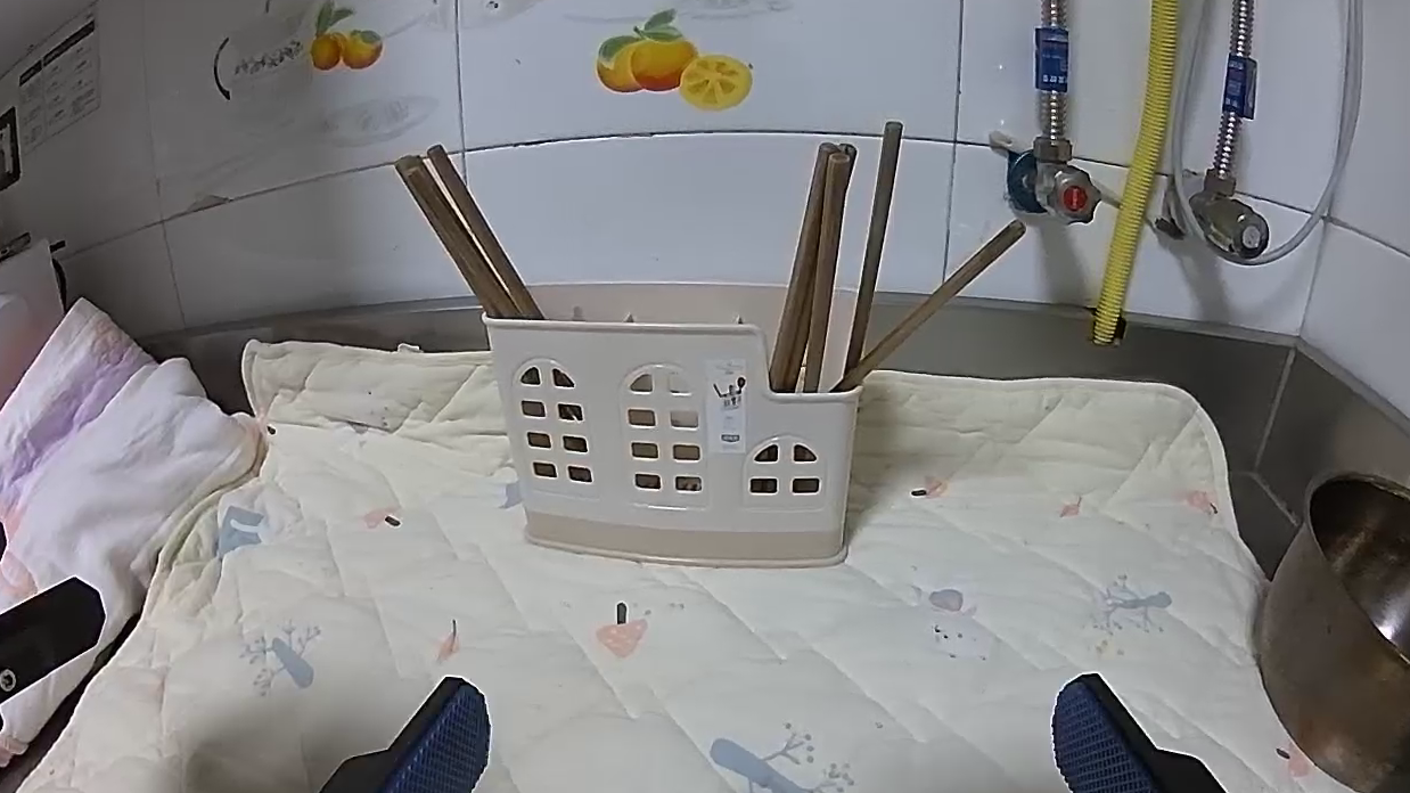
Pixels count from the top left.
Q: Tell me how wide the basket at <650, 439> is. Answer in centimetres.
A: Best guess: 18.8 centimetres.
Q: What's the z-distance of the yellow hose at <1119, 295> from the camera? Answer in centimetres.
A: Close to 44.0 centimetres.
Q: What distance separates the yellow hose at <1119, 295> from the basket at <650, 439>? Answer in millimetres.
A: roughly 339 millimetres
